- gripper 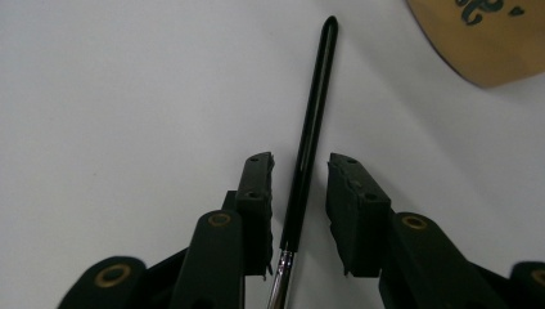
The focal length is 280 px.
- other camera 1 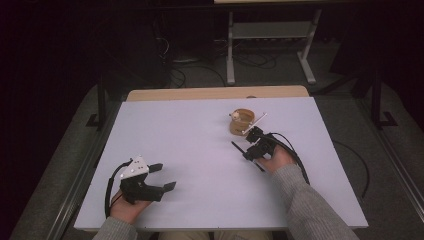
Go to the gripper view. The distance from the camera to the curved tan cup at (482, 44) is 9.6 centimeters.
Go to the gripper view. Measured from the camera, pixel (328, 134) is 11.8 centimeters away.
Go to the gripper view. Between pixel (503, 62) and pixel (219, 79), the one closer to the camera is pixel (503, 62).
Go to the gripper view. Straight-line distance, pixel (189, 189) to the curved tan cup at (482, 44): 12.3 centimeters.
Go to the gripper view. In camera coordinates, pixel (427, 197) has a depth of 11.0 centimeters.
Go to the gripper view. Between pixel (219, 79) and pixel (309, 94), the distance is 4.1 centimeters.
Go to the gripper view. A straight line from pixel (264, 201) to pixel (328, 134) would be 5.6 centimeters long.
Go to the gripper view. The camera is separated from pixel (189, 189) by 11.9 centimeters.
